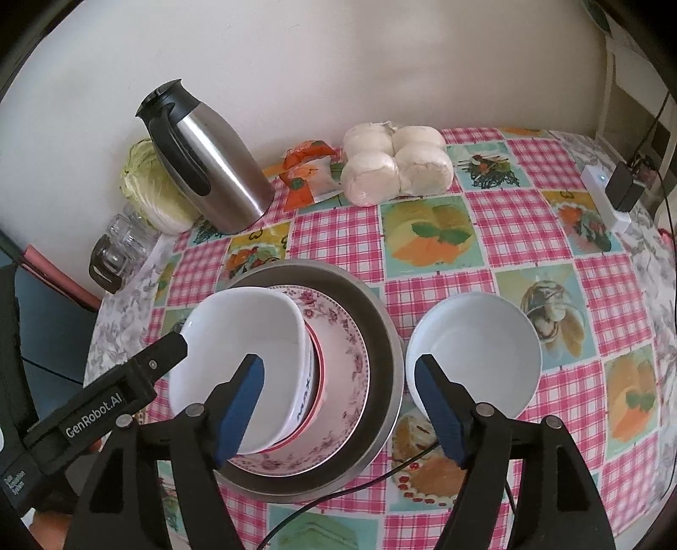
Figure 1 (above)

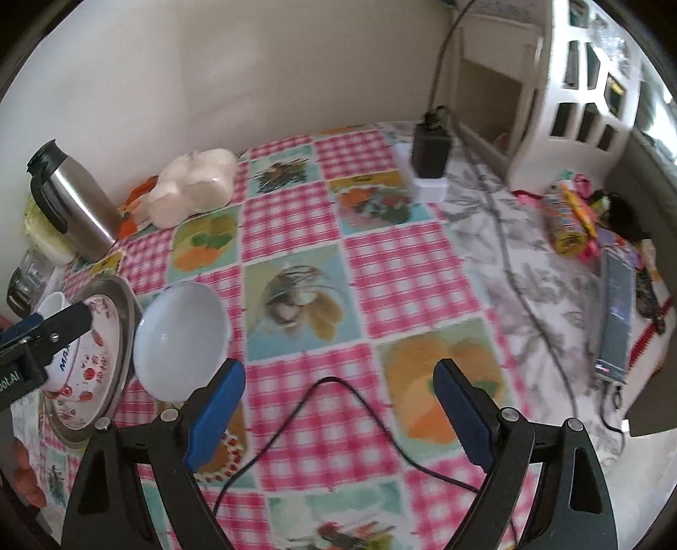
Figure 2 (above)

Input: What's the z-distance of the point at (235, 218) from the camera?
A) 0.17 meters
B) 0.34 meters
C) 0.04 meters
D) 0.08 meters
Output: B)
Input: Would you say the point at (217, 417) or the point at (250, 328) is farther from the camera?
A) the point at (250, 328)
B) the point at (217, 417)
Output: A)
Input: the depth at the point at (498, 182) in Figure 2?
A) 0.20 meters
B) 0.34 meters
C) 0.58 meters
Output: B)
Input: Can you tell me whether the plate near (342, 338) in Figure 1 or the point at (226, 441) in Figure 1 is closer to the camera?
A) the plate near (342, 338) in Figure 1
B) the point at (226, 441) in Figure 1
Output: B)
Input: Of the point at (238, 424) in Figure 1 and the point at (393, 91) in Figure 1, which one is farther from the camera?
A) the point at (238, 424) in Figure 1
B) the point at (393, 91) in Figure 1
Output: B)
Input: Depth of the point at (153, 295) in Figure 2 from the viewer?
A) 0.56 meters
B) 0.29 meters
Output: B)
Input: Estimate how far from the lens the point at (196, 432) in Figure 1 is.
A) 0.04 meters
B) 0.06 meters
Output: B)
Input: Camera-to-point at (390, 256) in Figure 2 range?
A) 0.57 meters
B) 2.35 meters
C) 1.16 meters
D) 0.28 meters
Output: D)
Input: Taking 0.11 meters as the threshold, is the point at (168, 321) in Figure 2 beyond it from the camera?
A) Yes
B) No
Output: A)
